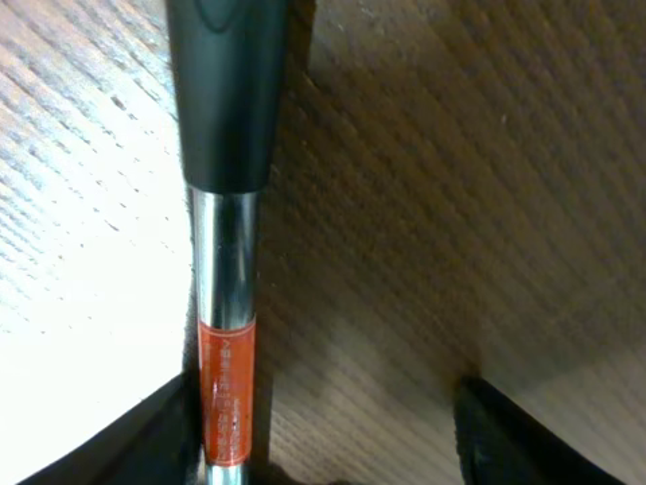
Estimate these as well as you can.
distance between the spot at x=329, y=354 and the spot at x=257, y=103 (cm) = 5
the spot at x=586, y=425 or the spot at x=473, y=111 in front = spot at x=473, y=111
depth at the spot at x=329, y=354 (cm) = 9
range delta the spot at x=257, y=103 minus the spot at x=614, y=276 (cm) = -2
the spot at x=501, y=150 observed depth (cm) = 7
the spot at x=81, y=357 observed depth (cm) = 9
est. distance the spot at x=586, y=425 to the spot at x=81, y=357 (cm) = 11
